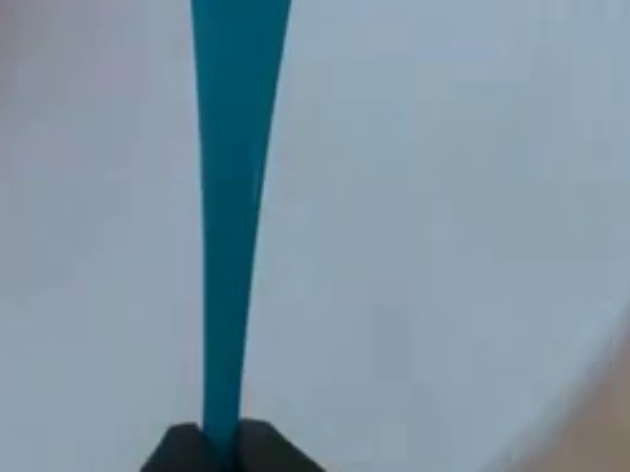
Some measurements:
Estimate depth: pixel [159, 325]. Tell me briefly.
Close to 184 mm.
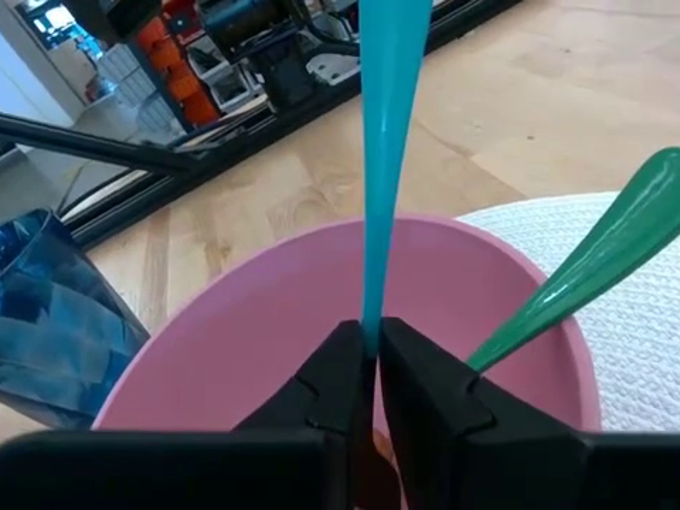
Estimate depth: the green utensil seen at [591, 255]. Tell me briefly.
Close to 100 mm.
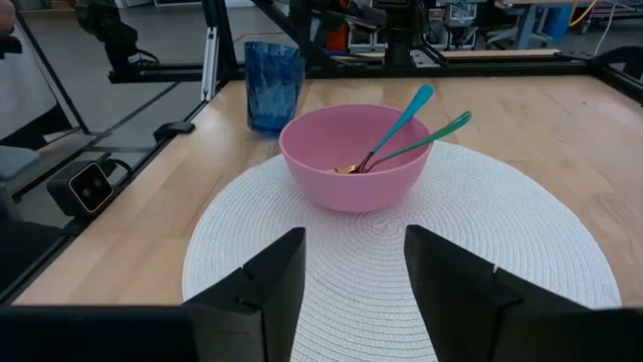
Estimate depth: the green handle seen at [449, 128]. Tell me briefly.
Close to 286 mm.
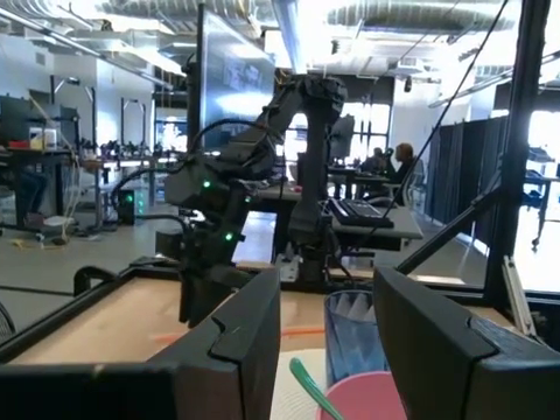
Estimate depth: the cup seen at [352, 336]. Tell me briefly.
Close to 377 mm.
